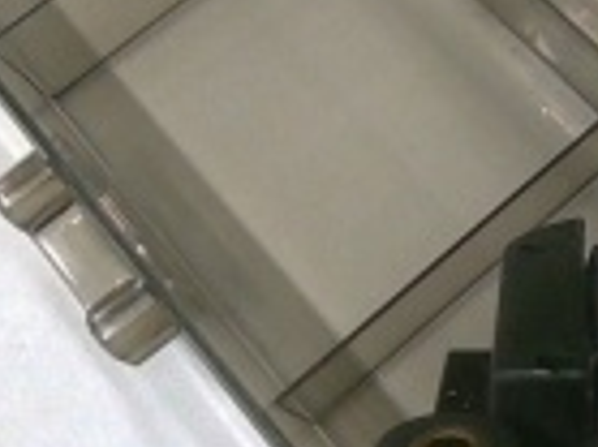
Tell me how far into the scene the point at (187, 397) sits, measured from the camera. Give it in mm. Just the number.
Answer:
146
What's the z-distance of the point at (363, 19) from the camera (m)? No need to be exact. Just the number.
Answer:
0.16
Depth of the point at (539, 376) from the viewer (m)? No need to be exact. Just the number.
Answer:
0.07
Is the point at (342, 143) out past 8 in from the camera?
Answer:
no
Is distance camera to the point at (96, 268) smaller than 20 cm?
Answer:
yes
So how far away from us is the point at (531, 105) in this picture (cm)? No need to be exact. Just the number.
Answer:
15
